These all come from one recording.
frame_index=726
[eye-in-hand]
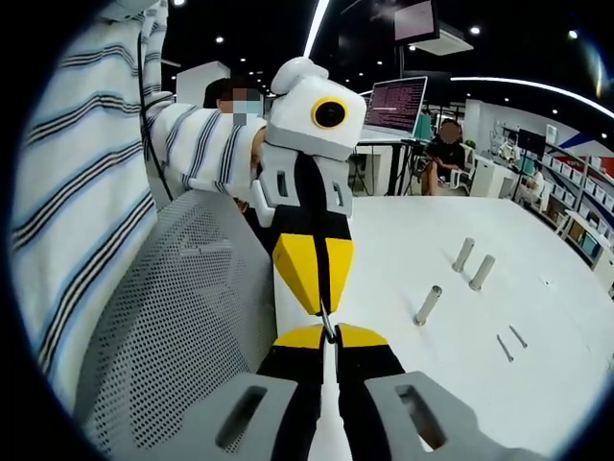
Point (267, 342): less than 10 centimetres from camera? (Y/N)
N
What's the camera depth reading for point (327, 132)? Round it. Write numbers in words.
Fifteen centimetres
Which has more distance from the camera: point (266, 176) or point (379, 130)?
Point (379, 130)
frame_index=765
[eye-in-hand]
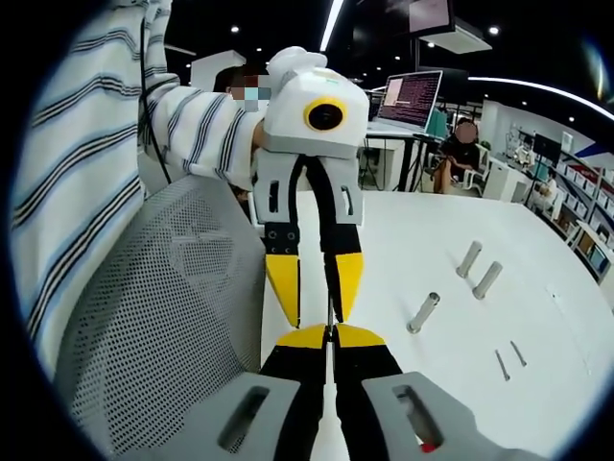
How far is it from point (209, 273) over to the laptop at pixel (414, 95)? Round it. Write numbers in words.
Seventy-eight centimetres
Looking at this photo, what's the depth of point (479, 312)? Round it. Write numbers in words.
Twenty-two centimetres
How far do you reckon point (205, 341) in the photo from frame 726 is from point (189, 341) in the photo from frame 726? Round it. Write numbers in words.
Two centimetres
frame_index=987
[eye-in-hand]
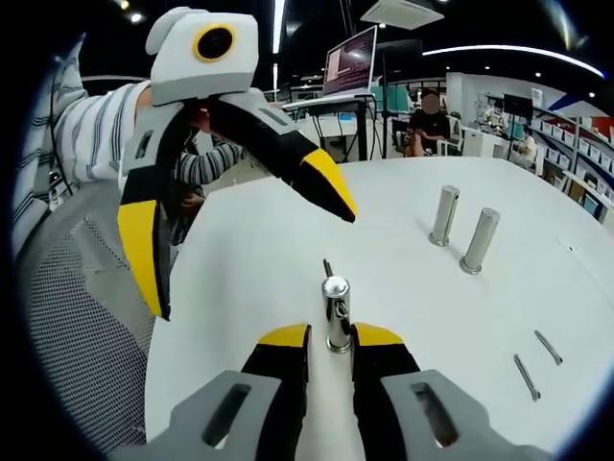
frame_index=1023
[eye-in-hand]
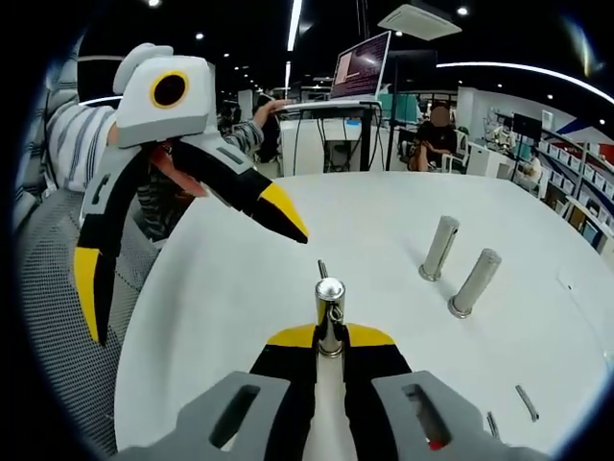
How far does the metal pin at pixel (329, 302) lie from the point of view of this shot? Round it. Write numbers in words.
Nine centimetres
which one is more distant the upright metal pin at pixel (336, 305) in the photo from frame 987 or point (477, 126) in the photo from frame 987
Point (477, 126) in the photo from frame 987
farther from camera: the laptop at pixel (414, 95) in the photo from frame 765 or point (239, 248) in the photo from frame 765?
The laptop at pixel (414, 95) in the photo from frame 765
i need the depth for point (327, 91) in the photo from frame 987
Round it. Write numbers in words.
Sixty-four centimetres
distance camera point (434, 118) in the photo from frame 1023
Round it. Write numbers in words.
One hundred sixty-five centimetres
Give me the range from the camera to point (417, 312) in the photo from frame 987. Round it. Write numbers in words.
Fourteen centimetres
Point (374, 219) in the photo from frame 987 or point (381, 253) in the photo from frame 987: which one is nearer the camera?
Point (381, 253) in the photo from frame 987
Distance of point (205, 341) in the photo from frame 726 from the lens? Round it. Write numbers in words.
Fifteen centimetres
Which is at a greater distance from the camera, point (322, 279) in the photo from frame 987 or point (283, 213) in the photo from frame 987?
Point (283, 213) in the photo from frame 987
